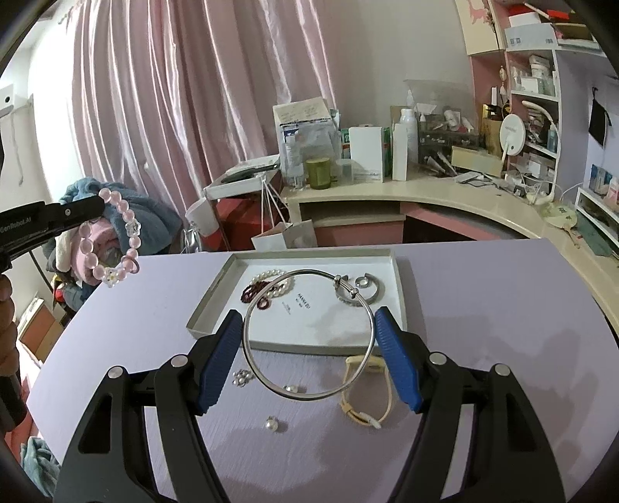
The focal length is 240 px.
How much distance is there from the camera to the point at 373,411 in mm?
199

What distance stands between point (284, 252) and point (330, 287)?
111mm

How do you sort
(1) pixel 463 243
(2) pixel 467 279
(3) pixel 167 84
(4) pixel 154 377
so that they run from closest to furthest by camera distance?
(4) pixel 154 377 → (2) pixel 467 279 → (1) pixel 463 243 → (3) pixel 167 84

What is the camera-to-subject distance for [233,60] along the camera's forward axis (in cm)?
72.1

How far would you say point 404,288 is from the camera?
1.113 feet

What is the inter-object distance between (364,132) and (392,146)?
0.341 ft

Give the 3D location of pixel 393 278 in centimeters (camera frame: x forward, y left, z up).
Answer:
(35.6, -13.1, -4.1)

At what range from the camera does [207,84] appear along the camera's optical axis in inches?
32.25

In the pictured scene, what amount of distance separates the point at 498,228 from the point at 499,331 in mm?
454

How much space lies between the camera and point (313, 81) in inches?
33.02

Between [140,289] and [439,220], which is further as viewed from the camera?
[439,220]

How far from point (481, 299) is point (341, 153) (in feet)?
2.060

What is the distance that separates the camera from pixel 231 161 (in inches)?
40.59

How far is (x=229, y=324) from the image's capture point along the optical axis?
0.101 meters

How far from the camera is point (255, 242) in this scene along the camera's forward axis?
73.6 centimetres

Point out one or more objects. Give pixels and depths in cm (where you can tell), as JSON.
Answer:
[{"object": "white tray", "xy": [396, 288], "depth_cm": 33.4}, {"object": "thin silver bangle", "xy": [267, 377]}, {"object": "lilac bench", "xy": [503, 310], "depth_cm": 25.7}, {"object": "pink bead bracelet", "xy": [133, 235]}]

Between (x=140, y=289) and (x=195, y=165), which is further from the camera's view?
(x=195, y=165)

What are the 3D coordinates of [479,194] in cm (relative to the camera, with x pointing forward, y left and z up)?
(60.8, -54.8, 18.4)
